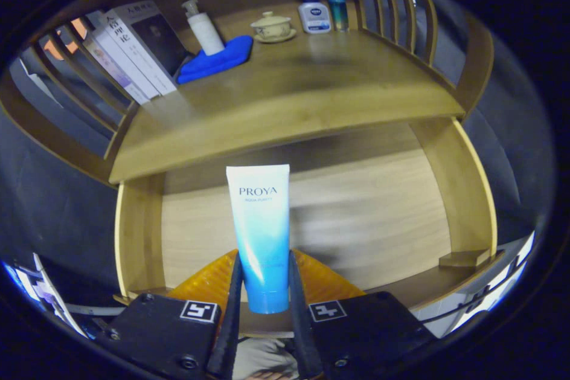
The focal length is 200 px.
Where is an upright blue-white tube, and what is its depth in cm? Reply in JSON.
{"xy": [259, 233], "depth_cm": 11.4}
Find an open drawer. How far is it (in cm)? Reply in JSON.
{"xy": [347, 221], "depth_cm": 24.1}
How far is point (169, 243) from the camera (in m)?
0.285
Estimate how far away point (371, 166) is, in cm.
26.4
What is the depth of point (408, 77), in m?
0.185
